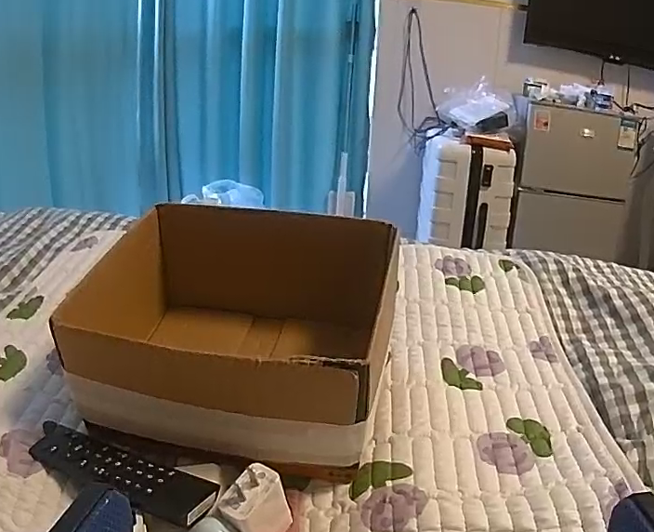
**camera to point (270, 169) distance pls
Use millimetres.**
2357 mm

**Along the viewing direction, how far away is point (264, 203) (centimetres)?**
238.9 cm

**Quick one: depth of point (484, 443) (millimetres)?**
398 mm

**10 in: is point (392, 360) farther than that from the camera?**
Yep

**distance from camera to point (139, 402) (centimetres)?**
35.9 cm

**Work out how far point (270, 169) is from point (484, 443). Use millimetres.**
2059 mm

